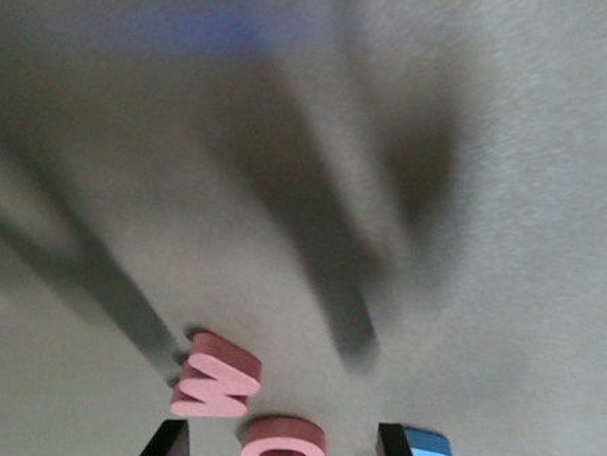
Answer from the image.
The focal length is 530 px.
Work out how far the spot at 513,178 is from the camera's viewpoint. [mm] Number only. 119
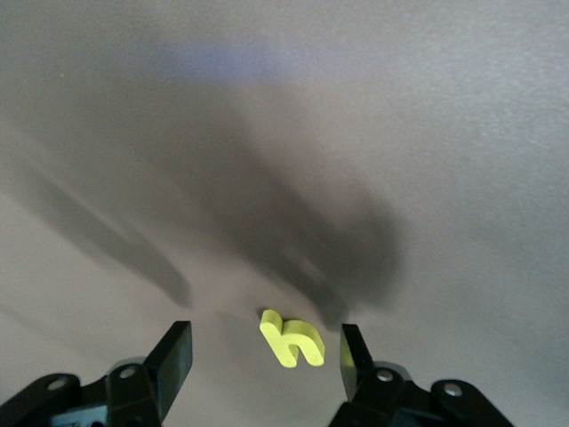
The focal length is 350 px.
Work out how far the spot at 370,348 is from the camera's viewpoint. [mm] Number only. 164
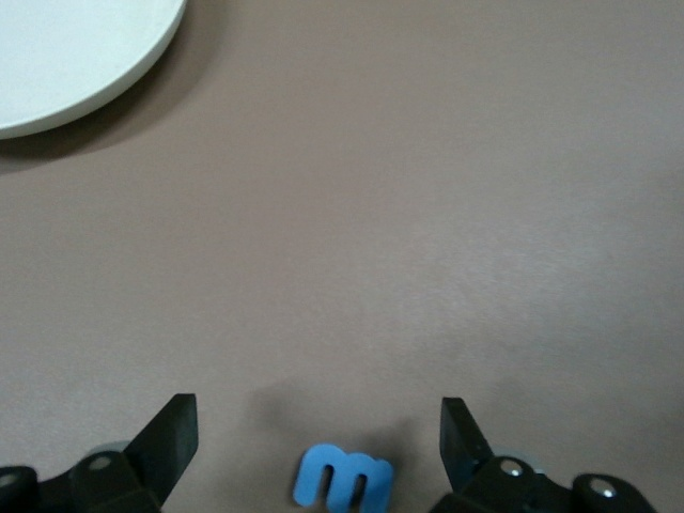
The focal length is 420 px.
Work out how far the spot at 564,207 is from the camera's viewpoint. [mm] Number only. 209
